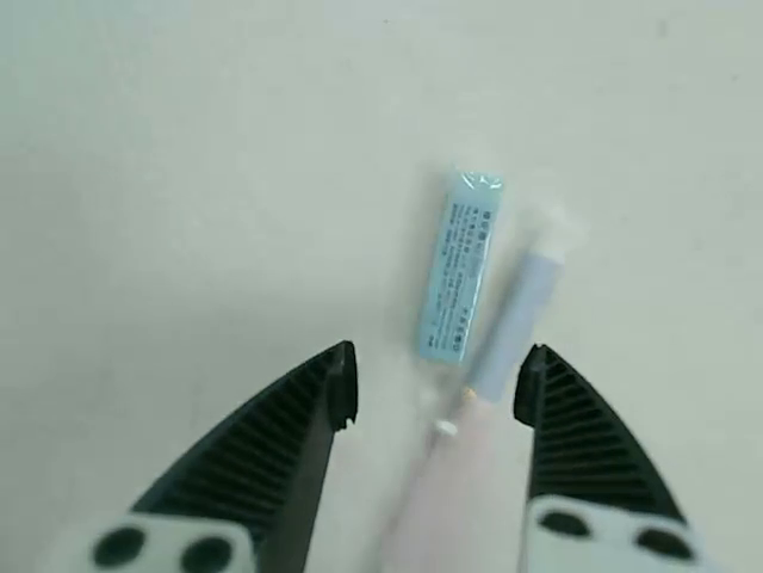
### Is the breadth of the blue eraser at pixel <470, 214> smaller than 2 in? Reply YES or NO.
YES

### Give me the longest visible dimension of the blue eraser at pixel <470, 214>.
It measures roughly 2.5 in.

